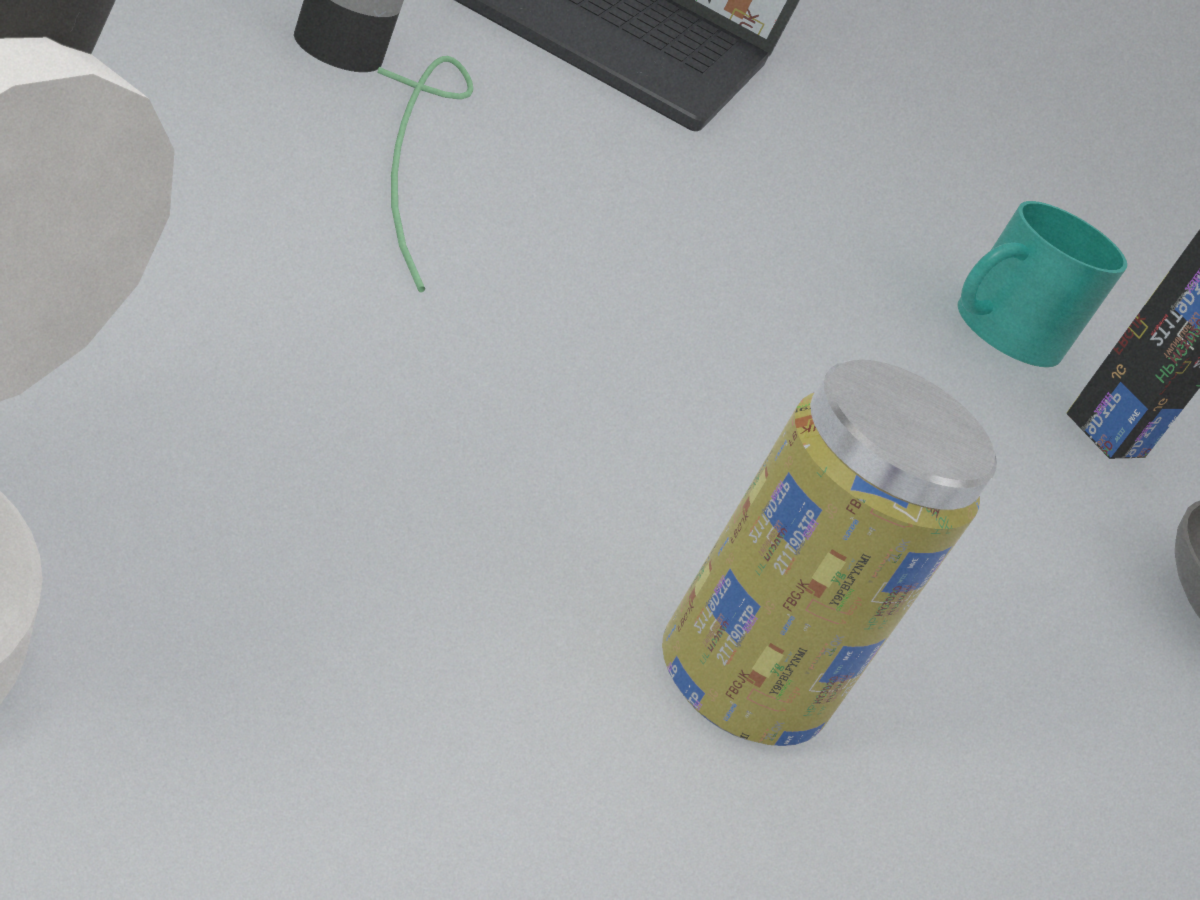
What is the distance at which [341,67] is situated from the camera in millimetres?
971

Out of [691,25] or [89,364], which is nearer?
[89,364]

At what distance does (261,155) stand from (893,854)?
50.9cm

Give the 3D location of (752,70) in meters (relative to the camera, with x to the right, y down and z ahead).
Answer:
(0.125, -0.311, 1.240)

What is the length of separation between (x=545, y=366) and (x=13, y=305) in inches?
16.65

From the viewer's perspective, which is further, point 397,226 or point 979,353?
point 979,353

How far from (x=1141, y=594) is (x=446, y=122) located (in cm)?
51.3

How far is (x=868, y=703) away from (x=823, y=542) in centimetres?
14.6

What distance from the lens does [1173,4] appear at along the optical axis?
7.201 ft

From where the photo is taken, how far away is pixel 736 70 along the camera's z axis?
4.013 ft

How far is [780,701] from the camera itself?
613 mm

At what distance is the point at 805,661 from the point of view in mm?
600

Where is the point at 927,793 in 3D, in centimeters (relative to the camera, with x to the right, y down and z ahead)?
(14.2, 14.9, 65.5)

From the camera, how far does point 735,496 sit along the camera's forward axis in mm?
773

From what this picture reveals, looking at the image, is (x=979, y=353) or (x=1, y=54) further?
(x=979, y=353)

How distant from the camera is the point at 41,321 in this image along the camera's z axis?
406 millimetres

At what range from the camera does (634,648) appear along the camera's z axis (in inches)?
25.69
